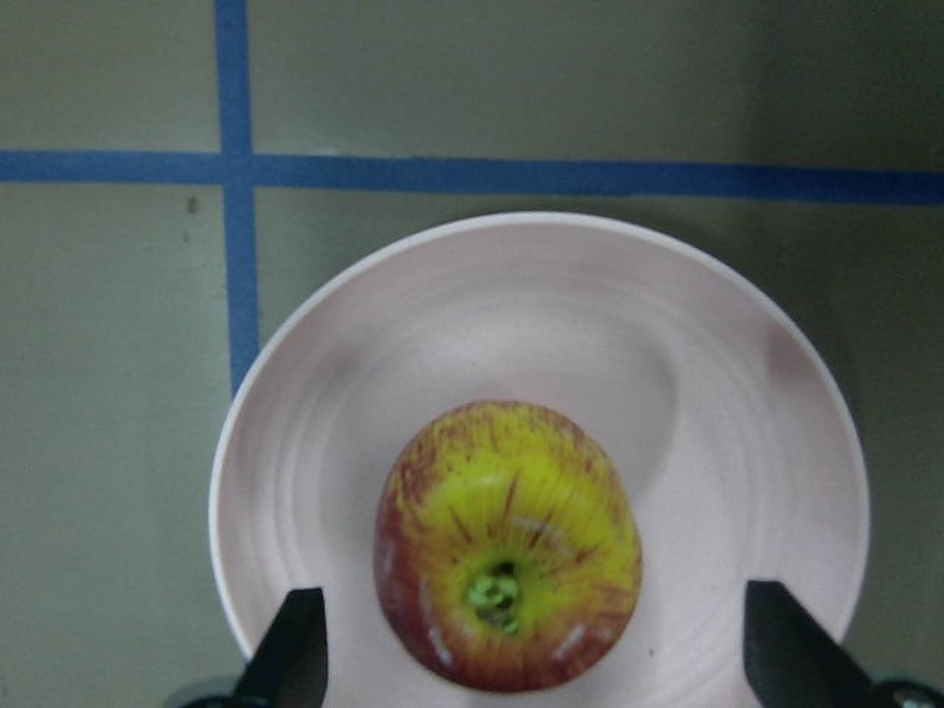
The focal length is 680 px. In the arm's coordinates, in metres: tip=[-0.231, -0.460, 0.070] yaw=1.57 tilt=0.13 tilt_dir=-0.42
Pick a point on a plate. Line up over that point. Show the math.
Plate: pixel (595, 317)
Going straight down, the gripper lands at: (528, 601)
Offset right in the picture ≈ 0.022 m
Offset up in the picture ≈ 0.056 m
Picture right, in the arm's axes = (cos(yaw), sin(yaw)) = (cos(1.57), sin(1.57)) = (0.001, 1.000)
Picture up, in the arm's axes = (-sin(yaw), cos(yaw)) = (-1.000, 0.001)
Move = offset right · picture right + offset up · picture up = 0.022 · (0.001, 1.000) + 0.056 · (-1.000, 0.001) = (-0.056, 0.022) m
Goal = tip + move = (-0.231, -0.460) + (-0.056, 0.022) = (-0.287, -0.438) m
Length of the move = √((-0.056)² + 0.022²) = 0.060 m
Lined up to begin with (within 0.02 m)? 0.060 ≥ 0.02, so no
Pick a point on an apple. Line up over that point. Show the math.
Apple: pixel (509, 552)
Going straight down, the gripper lands at: (528, 601)
Offset right in the picture ≈ -0.004 m
Offset up in the picture ≈ 0.012 m
Picture right, in the arm's axes = (cos(yaw), sin(yaw)) = (cos(1.57), sin(1.57)) = (0.001, 1.000)
Picture up, in the arm's axes = (-sin(yaw), cos(yaw)) = (-1.000, 0.001)
Move = offset right · picture right + offset up · picture up = -0.004 · (0.001, 1.000) + 0.012 · (-1.000, 0.001) = (-0.012, -0.004) m
Goal = tip + move = (-0.231, -0.460) + (-0.012, -0.004) = (-0.243, -0.464) m
Length of the move = √((-0.012)² + (-0.004)²) = 0.013 m
Lined up to begin with (within 0.02 m)? 0.013 < 0.02, so yes
